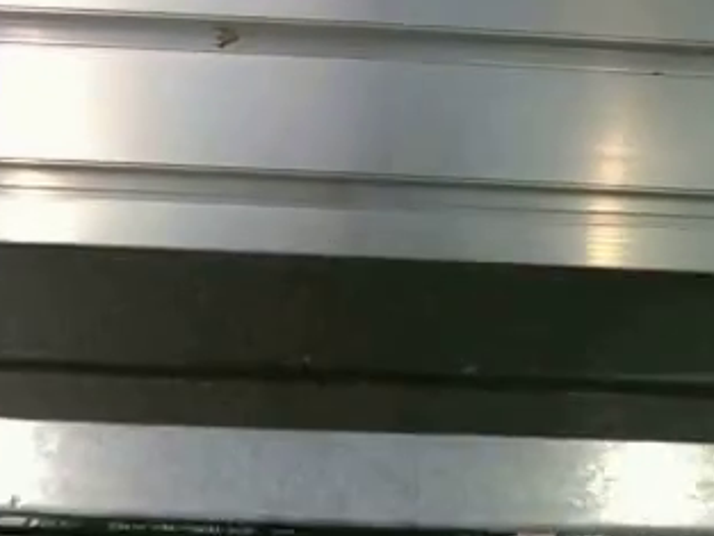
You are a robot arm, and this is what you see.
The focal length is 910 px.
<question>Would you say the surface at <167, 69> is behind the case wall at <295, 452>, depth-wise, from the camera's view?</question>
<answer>Yes.</answer>
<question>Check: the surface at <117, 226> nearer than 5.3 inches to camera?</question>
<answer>No.</answer>
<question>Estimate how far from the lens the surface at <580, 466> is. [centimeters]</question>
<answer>It's about 6.4 centimeters away.</answer>
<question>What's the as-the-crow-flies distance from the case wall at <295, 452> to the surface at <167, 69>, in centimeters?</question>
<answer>It comes to 19.6 centimeters.</answer>
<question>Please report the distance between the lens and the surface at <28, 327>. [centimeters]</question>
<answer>5.9 centimeters, roughly.</answer>
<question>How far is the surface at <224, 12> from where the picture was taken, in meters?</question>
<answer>0.242 meters, roughly.</answer>
